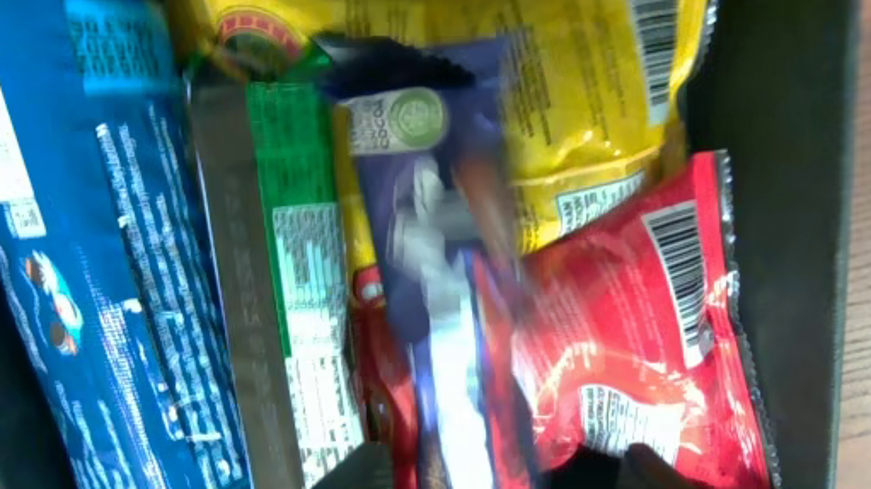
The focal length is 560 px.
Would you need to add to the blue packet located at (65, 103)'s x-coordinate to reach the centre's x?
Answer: yes
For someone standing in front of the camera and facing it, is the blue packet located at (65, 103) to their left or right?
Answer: right
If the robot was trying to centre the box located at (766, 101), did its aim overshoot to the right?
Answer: no
